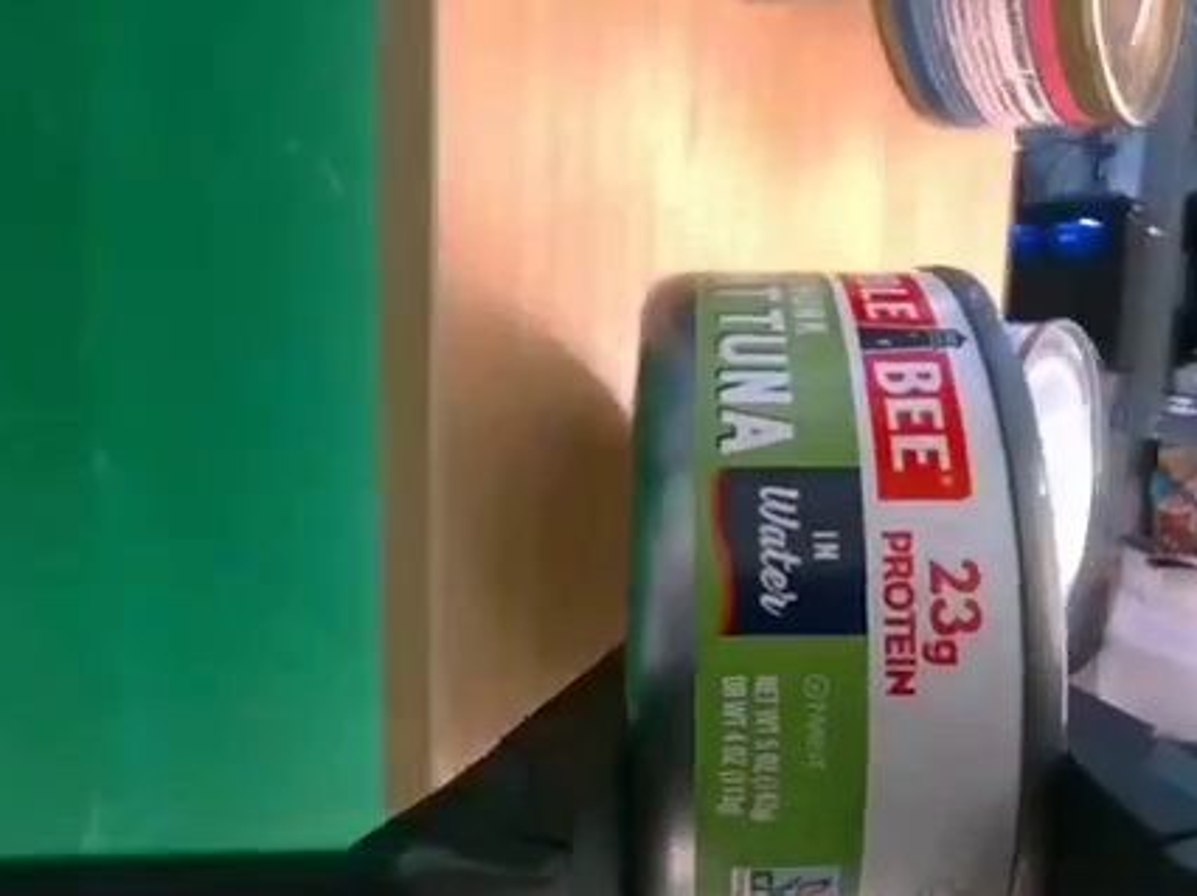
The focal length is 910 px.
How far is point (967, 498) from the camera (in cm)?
7.4
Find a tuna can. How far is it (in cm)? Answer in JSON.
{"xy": [849, 622], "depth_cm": 7.0}
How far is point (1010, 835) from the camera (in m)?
0.071
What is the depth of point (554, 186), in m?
0.129
